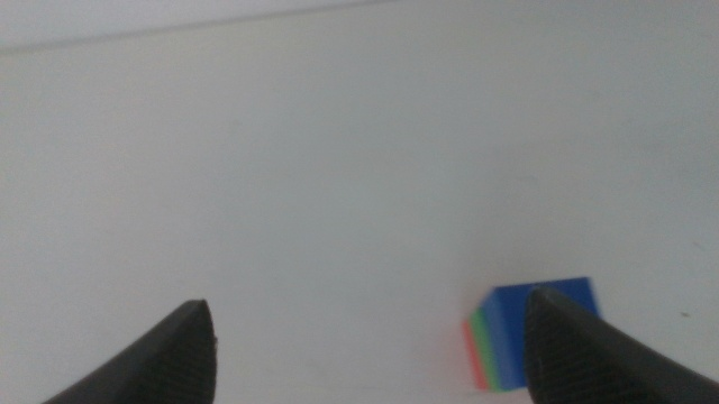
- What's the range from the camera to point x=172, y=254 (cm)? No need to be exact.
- around 44 cm
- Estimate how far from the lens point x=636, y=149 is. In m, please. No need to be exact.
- around 0.46 m
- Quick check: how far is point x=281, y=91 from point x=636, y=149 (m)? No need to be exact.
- around 0.33 m
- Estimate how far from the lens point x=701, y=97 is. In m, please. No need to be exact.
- around 0.48 m
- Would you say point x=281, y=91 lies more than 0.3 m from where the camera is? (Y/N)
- Y
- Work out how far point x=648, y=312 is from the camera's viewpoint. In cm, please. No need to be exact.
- around 41 cm
